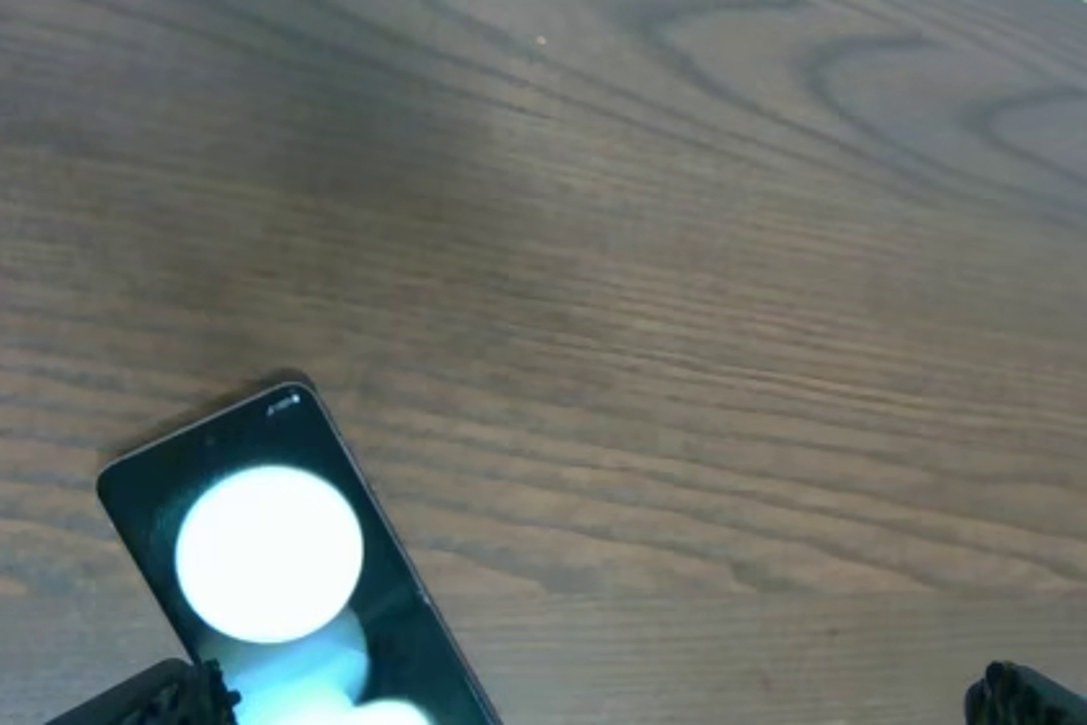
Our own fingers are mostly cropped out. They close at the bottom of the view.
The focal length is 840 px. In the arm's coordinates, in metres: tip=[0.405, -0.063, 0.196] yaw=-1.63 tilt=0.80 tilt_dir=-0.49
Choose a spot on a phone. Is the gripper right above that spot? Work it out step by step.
Phone: pixel (277, 571)
Where the gripper would land: (352, 657)
Gap right in the picture ≈ -0.025 m
Gap up in the picture ≈ 0.027 m
Picture right, in the arm's axes = (cos(yaw), sin(yaw)) = (cos(-1.63), sin(-1.63)) = (-0.059, -0.998)
Picture up, in the arm's axes = (-sin(yaw), cos(yaw)) = (0.998, -0.059)
Move = gap right * picture right + gap up * picture up = -0.025 * (-0.059, -0.998) + 0.027 * (0.998, -0.059) = (0.028, 0.023) m
New position = tip + move = (0.405, -0.063) + (0.028, 0.023) = (0.433, -0.040) m
Length of the move = sqrt(0.028^2 + 0.023^2) = 0.036 m
Lined up (within 0.02 m)? 0.036 >= 0.02, so no
